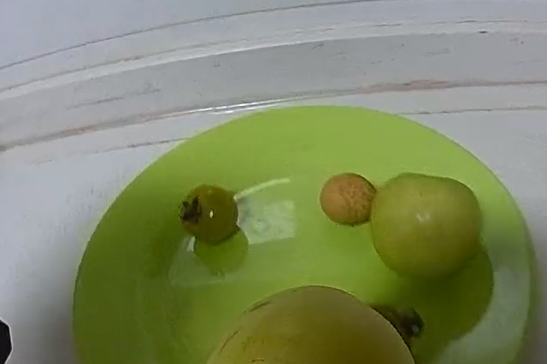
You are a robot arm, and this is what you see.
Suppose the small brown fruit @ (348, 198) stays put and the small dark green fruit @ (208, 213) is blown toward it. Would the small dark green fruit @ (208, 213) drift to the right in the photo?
yes

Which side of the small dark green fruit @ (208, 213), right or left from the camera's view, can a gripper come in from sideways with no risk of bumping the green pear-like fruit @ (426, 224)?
left

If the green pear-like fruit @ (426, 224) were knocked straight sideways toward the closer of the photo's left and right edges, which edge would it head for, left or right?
right

